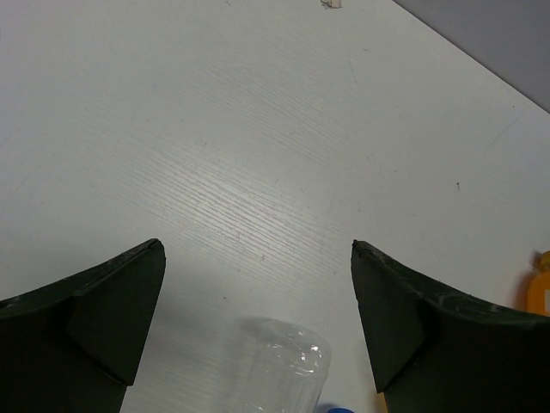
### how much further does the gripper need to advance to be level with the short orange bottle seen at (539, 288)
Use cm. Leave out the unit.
9.6

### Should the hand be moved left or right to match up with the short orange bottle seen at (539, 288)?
right

